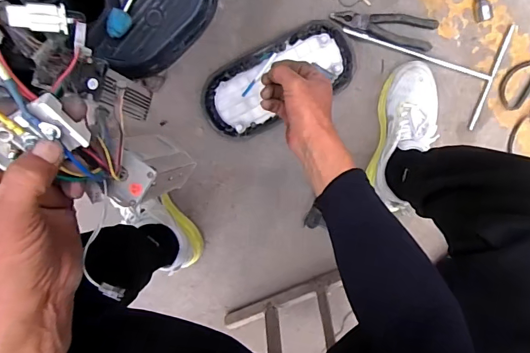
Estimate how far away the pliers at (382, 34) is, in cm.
73.6
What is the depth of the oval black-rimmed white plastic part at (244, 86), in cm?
75.1
